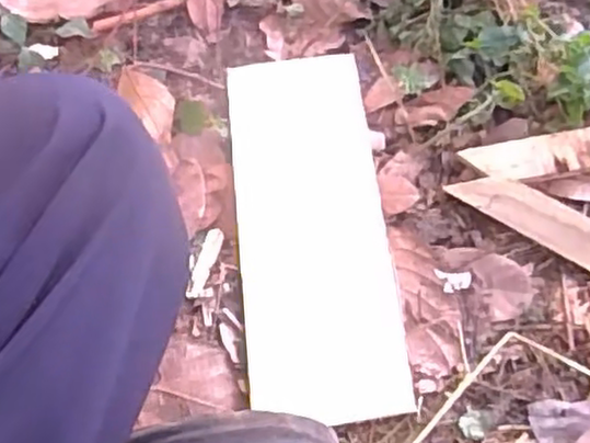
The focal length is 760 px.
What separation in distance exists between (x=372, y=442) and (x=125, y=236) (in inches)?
8.91

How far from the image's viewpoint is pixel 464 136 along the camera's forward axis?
61.0 centimetres

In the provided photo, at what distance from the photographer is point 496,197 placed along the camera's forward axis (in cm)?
56.3

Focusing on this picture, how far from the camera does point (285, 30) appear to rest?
700 mm

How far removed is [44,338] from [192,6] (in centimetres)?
43.7

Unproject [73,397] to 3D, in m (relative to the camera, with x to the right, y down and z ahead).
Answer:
(-0.106, 0.084, 0.369)

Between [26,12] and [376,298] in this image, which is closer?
[376,298]

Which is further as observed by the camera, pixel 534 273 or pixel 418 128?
pixel 418 128

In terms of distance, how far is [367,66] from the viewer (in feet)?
2.187

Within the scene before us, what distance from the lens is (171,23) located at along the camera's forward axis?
714 millimetres

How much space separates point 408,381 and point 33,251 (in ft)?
0.886

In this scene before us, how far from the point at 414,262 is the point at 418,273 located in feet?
0.033

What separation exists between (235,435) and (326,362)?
0.131 metres

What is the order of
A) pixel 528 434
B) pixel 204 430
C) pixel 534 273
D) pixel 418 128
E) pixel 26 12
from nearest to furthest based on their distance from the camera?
pixel 204 430 → pixel 528 434 → pixel 534 273 → pixel 418 128 → pixel 26 12

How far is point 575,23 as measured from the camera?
635mm

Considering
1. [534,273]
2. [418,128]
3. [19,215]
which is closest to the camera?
[19,215]

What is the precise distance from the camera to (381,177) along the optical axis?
1.974ft

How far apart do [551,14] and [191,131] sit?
32.2 centimetres

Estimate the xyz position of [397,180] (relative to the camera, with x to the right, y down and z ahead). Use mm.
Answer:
(81, -32, 597)

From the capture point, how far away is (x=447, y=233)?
1.879ft

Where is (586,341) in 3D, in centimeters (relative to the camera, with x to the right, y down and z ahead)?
(19.6, 8.1, 50.7)

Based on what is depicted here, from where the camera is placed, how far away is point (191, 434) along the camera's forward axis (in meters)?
0.417

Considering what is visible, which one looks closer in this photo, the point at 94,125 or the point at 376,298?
the point at 94,125
